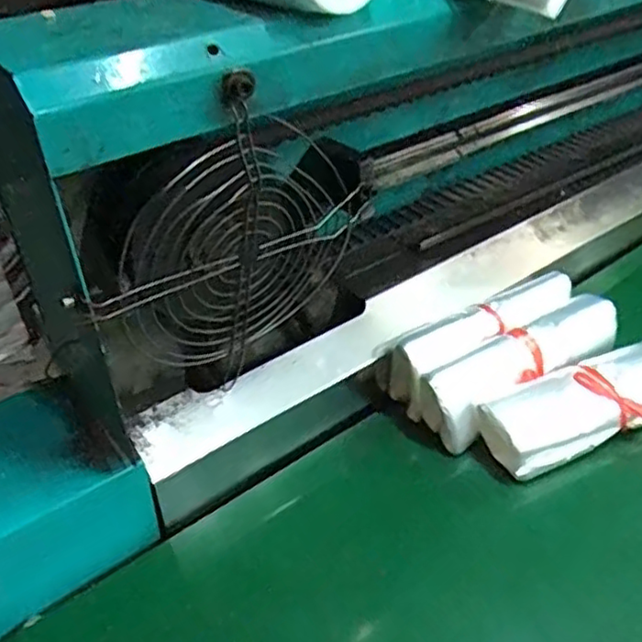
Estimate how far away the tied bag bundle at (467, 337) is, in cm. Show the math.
Opposite edges: (395, 400), (559, 271)
Physical span ≈ 19.3 cm
Apparent span = √((559 - 395)² + (400 - 271)²) = 209 px
Focal length ≈ 680 px
Depth = focal length · physical span / apparent span = 680 · 19.3 / 209 = 62.8 cm
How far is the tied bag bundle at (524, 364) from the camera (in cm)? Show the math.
Opposite edges: (428, 426), (609, 299)
Physical span ≈ 19.5 cm
Apparent span = √((609 - 428)² + (426 - 299)²) = 221 px
Depth = focal length · physical span / apparent span = 680 · 19.5 / 221 = 60.0 cm
